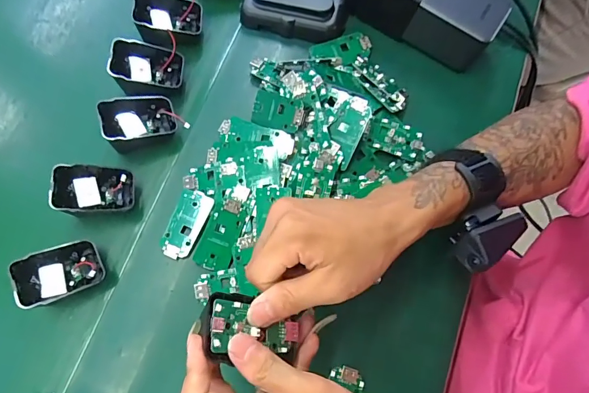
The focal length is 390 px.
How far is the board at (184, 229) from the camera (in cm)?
35.7
